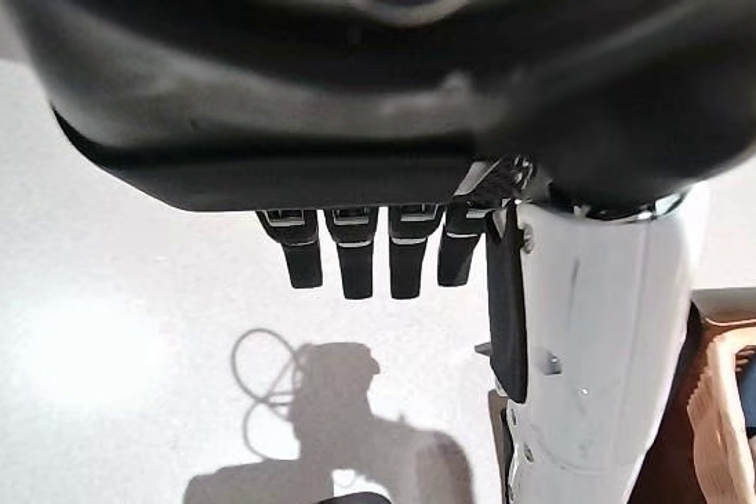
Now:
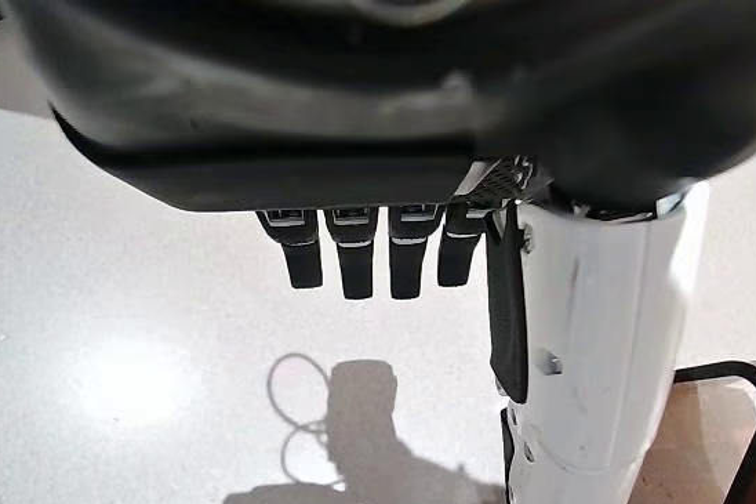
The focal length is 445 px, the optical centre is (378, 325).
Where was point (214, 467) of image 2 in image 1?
[174, 415]
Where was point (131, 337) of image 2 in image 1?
[84, 286]
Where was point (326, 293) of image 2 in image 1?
hidden
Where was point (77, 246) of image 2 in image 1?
[22, 191]
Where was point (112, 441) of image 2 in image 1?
[66, 390]
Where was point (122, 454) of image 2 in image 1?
[77, 404]
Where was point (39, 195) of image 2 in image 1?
out of view
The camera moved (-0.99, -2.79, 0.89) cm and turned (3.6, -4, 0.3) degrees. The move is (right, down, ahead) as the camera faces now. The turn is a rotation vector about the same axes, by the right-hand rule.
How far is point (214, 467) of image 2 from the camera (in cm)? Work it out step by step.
Same point in image 1: (174, 415)
Lens distortion: small
Corrected for the turn = (174, 415) rotated by (-3.6, 4, -0.3) degrees = (208, 442)
Shift in y = 442 - 467 = -25 px
Pixels from centre = 442 - 325 = 117 px
Depth = (focal length × move down - pixels from centre × move ahead) / shift = (445 × (-2.79) - 117 × 0.89) / (-25) = (-1241.55 - 104.13) / (-25) = -1345.68 / (-25) = 53.8 cm
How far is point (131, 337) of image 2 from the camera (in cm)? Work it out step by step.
Same point in image 1: (84, 286)
Lens distortion: small
Corrected for the turn = (84, 286) rotated by (-3.6, 4, -0.3) degrees = (127, 316)
Shift in y = 316 - 337 = -21 px
Pixels from centre = 316 - 325 = -9 px
Depth = (focal length × move down - pixels from centre × move ahead) / shift = (445 × (-2.79) - (-9) × 0.89) / (-21) = (-1241.55 - (-8.01)) / (-21) = -1233.54 / (-21) = 58.7 cm
